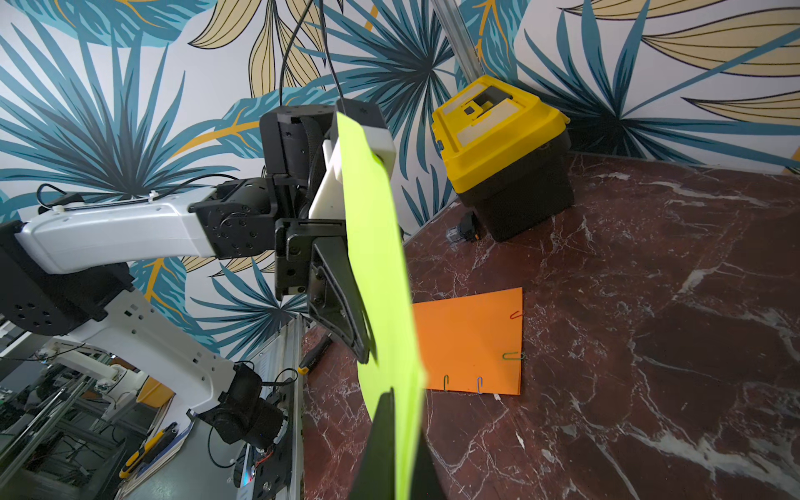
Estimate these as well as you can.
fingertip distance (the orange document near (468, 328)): 35.9 cm
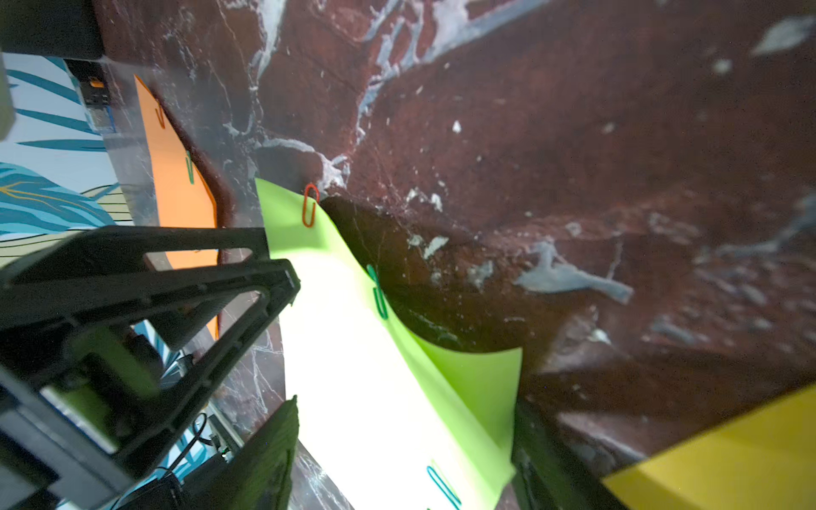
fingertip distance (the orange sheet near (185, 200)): 26.4 cm
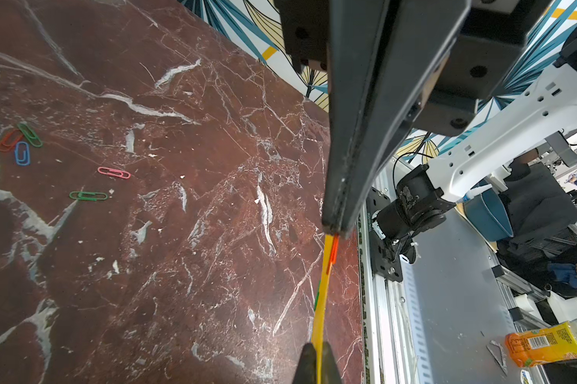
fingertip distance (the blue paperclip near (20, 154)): 32.4 cm
